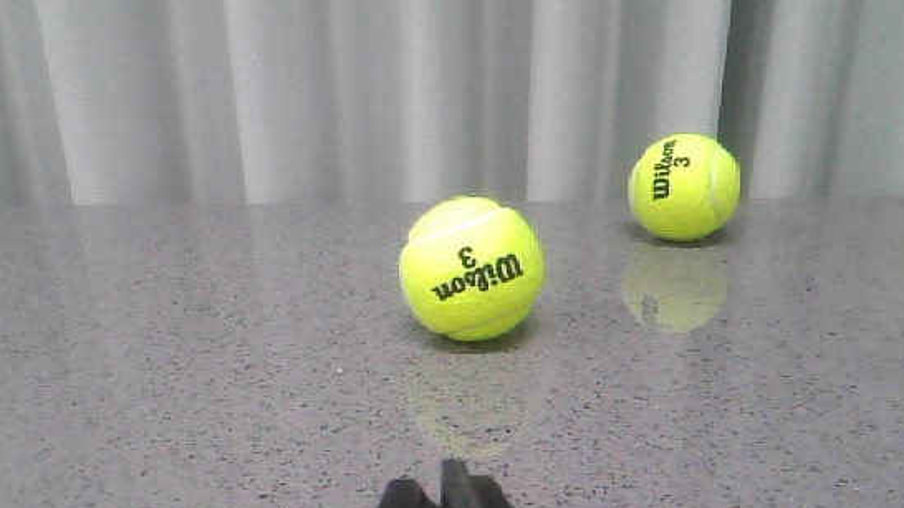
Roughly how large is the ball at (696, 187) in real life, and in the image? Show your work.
Actual size ≈ 6.6 cm
Edge pixels: (628, 187), (739, 187)
Size in pixels = 739 - 628 = 111 px
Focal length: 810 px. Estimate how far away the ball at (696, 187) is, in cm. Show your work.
Depth = focal length · actual size / size in pixels = 810 · 6.6 / 111 = 48.2 cm
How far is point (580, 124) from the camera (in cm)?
63.1
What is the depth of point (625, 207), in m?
0.627
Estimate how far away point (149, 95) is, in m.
0.638
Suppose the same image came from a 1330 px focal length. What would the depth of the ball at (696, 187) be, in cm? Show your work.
Depth = focal length · actual size / size in pixels = 1330 · 6.6 / 111 = 79.1 cm
